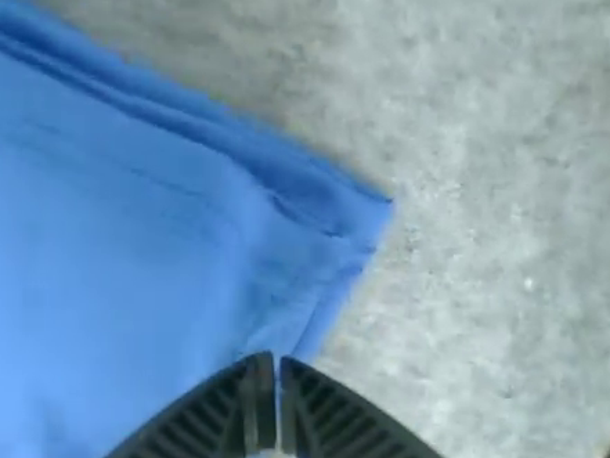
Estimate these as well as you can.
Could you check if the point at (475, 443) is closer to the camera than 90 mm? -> nope
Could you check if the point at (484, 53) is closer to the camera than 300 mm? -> yep
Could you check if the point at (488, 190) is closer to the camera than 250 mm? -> yep
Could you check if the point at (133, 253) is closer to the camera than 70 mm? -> nope
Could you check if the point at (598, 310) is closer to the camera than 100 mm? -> nope
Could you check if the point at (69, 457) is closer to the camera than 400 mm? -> yep
